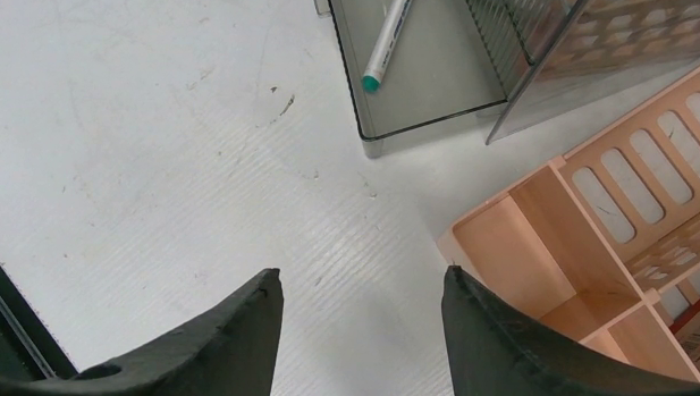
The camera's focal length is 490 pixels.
How far away from the viewer does point (335, 362) sit?
Estimated at 32.4cm.
Is it point (226, 97) or point (524, 2) that's closer to the camera?
It looks like point (524, 2) is nearer.
Ranking point (512, 131) and point (542, 18) by distance from the camera, which comes out farther?
It's point (512, 131).
Compared with point (3, 145), is point (426, 392) farther from the camera? (yes/no)
no
Estimate the true distance between point (226, 97) and point (3, 145).
Looks like 17.2cm.
